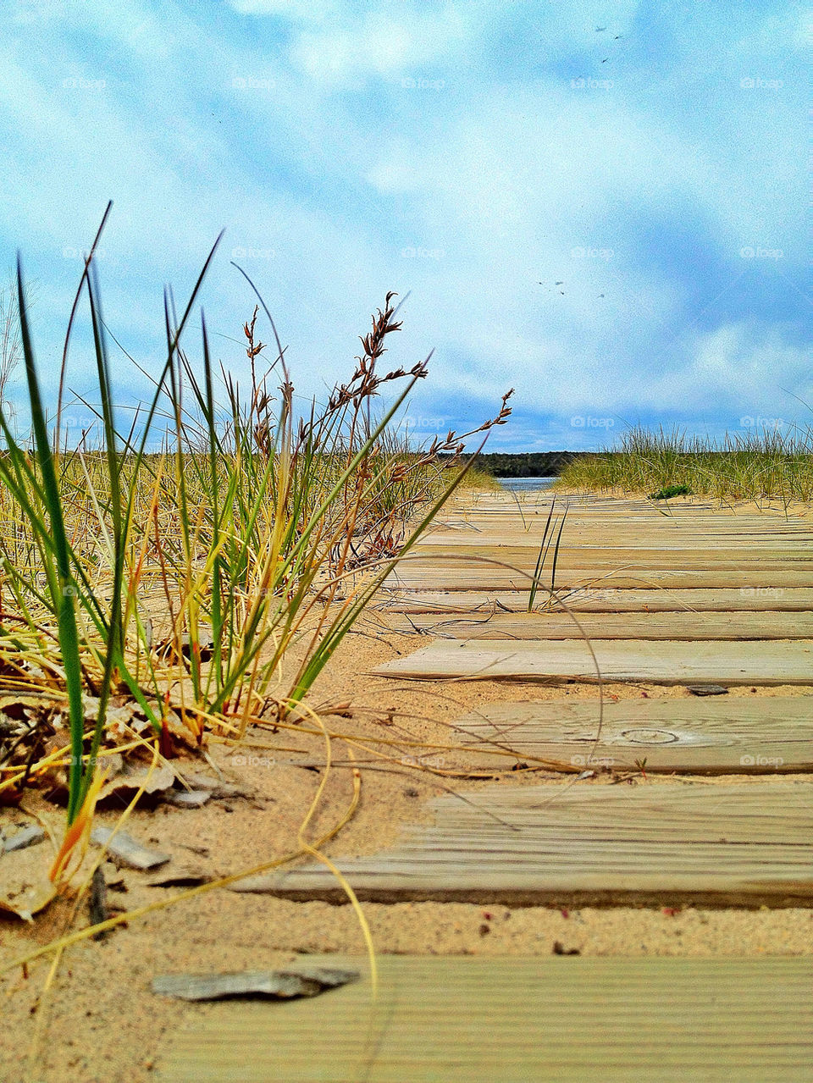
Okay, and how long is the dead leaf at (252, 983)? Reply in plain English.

In real life, the dead leaf at (252, 983) is about 0.062 meters long.

